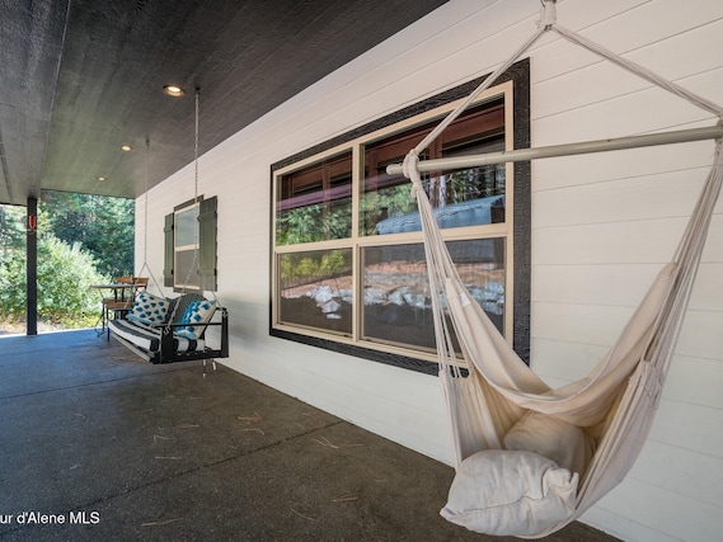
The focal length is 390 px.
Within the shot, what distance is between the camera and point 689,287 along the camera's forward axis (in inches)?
41.8

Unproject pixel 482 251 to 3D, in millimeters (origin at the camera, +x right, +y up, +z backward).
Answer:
(655, 103, -2087)

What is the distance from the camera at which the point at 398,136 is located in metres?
2.62

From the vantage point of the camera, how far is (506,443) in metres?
1.31

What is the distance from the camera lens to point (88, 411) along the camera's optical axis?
10.2 ft

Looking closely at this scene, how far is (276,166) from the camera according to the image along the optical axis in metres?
3.69

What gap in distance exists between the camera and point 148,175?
20.1 ft

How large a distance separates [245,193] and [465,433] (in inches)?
141

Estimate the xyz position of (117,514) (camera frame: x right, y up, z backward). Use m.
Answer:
(-1.09, -1.10, -1.80)

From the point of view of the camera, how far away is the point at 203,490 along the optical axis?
199 cm

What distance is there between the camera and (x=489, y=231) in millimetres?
2036

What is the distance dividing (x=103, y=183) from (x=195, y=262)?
9.24ft

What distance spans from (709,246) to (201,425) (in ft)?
10.0

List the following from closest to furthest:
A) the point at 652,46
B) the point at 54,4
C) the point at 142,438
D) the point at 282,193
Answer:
the point at 652,46 → the point at 54,4 → the point at 142,438 → the point at 282,193

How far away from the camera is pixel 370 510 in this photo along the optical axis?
1818mm

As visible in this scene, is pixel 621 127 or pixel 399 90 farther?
pixel 399 90

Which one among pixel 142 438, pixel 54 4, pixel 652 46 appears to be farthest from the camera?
pixel 142 438

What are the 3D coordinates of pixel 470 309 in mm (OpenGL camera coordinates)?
(395, -137, -1391)

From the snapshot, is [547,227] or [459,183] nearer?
[547,227]

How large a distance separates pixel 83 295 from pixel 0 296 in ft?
4.93

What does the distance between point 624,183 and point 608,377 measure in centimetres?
88

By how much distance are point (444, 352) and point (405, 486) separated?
1.03m
